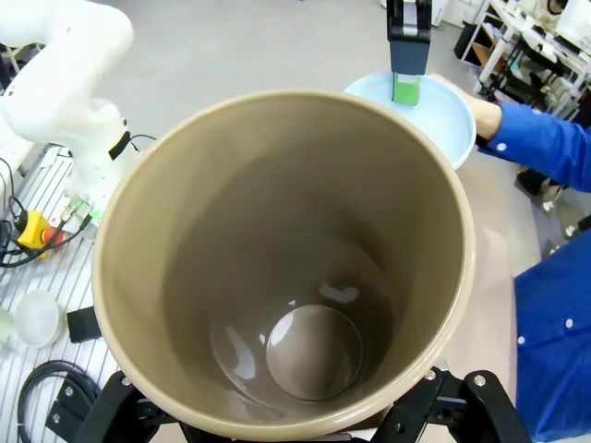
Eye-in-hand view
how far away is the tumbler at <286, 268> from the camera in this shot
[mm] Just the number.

167

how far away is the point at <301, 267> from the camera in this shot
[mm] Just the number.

168

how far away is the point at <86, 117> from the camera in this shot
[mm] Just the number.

396

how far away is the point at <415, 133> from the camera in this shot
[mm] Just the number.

98

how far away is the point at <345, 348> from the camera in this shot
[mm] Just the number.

171

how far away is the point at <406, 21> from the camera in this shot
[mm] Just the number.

173

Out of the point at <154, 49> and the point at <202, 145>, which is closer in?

point at <202, 145>

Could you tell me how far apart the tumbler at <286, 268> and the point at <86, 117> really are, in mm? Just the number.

418

